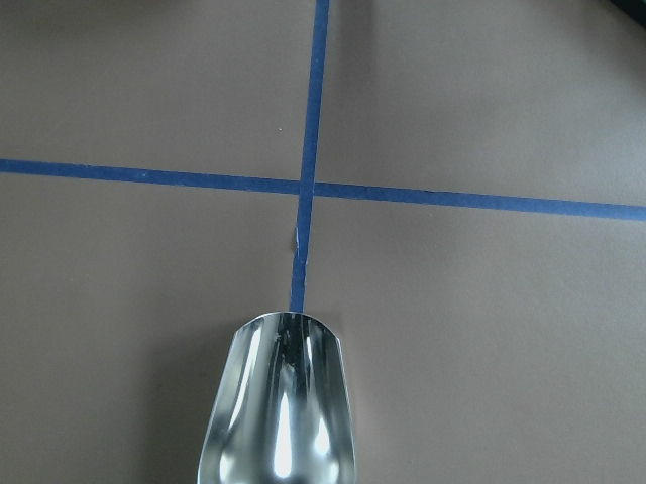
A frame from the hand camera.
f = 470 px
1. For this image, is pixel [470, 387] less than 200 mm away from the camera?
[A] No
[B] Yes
A
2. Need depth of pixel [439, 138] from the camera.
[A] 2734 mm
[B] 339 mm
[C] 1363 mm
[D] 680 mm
B
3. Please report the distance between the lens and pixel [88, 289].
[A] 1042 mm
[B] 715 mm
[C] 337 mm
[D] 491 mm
C
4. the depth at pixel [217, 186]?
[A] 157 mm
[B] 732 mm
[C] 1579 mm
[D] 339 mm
D
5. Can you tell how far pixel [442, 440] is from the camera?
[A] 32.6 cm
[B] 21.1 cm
A
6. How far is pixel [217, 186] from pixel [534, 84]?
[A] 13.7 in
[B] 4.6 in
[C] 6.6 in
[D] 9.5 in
D
